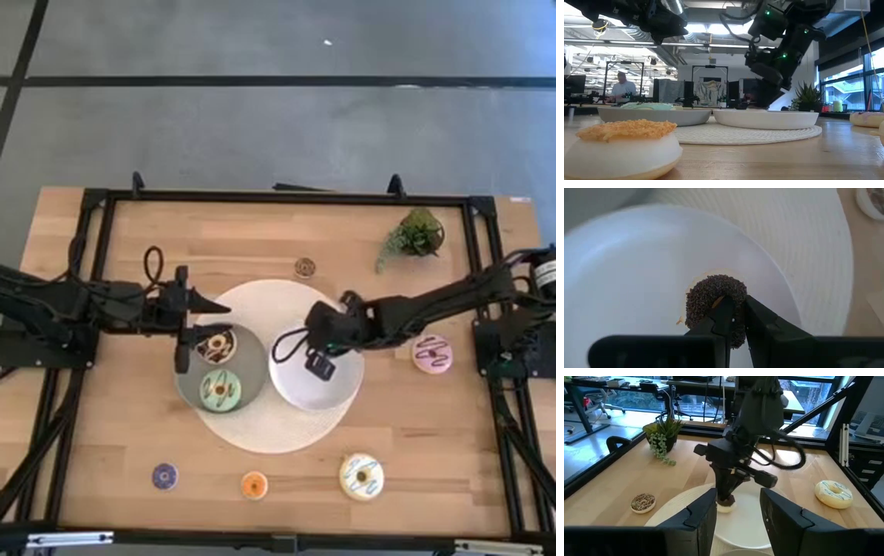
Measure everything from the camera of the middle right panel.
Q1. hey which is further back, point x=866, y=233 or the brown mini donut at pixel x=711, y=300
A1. Point x=866, y=233

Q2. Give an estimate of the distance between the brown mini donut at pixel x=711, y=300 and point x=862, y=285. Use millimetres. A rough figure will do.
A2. Around 132mm

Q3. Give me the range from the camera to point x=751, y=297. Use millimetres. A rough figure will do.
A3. Around 100mm

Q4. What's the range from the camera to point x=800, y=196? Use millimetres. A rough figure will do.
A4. Around 147mm

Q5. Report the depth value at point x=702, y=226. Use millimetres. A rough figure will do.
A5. Around 124mm

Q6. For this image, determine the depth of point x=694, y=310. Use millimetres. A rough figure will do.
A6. Around 102mm

